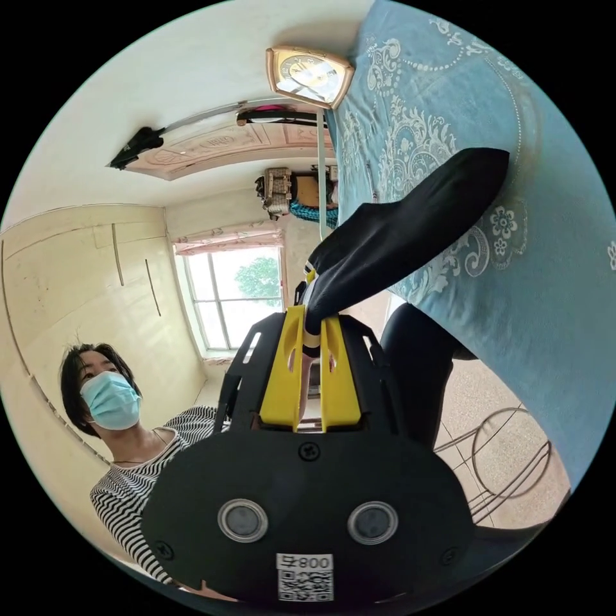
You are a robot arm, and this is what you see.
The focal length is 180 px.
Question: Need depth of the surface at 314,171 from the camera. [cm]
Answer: 253.0 centimeters.

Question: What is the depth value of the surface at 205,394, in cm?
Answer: 480.7 centimeters.

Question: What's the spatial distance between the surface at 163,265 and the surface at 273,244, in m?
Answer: 2.920 meters.

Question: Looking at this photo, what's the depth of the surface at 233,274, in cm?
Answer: 443.8 centimeters.

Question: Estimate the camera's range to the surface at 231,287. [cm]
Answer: 460.0 centimeters.

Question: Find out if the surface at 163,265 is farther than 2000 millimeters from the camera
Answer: Yep.

